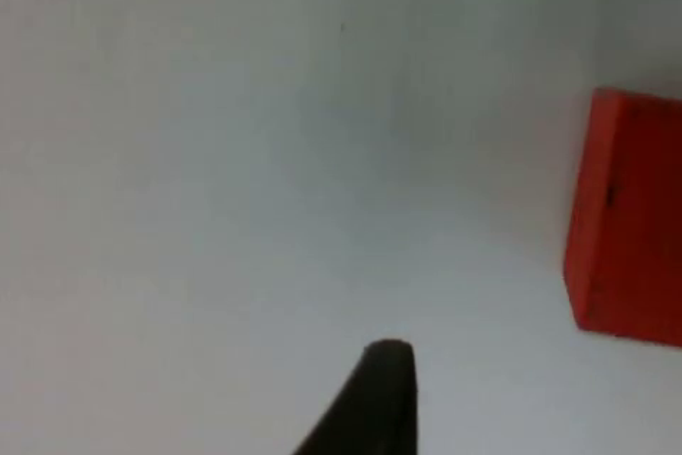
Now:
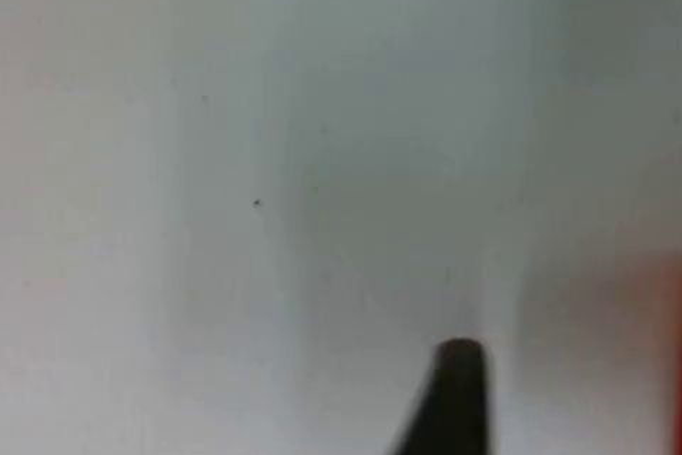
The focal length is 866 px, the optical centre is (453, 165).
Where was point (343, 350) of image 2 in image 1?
[377, 113]
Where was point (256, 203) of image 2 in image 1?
[337, 15]
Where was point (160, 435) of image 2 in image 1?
[257, 152]
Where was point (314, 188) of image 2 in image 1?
[374, 10]
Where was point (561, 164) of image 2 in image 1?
[523, 14]
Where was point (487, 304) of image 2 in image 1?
[468, 95]
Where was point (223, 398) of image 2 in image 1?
[299, 134]
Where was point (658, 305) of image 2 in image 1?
[570, 108]
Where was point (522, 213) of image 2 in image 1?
[497, 41]
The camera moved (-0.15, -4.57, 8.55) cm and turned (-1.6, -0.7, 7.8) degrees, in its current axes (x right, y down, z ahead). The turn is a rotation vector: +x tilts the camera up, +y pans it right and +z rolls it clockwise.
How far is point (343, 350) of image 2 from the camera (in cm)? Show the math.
Match in image 1: (377, 113)
Lens distortion: small
Corrected for the turn = (377, 113) rotated by (1.6, 0.7, -7.8) degrees = (379, 99)
Disparity in y = 99 − 350 = -251 px
Pixels from centre = 99 − 165 = -66 px
Depth = (focal length × move down − pixels from centre × move ahead) ÷ disparity = (866 × (-4.57) − (-66) × 8.55) ÷ (-251) = (-3957.62 − (-564.3)) ÷ (-251) = -3393.32 ÷ (-251) = 13.5 cm
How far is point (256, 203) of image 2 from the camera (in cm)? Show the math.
Match in image 1: (337, 15)
Lens distortion: small
Corrected for the turn = (337, 15) rotated by (1.6, 0.7, -7.8) degrees = (326, 7)
Disparity in y = 7 − 203 = -196 px
Pixels from centre = 7 − 165 = -158 px
Depth = (focal length × move down − pixels from centre × move ahead) ÷ disparity = (866 × (-4.57) − (-158) × 8.55) ÷ (-196) = (-3957.62 − (-1350.9)) ÷ (-196) = -2606.72 ÷ (-196) = 13.3 cm
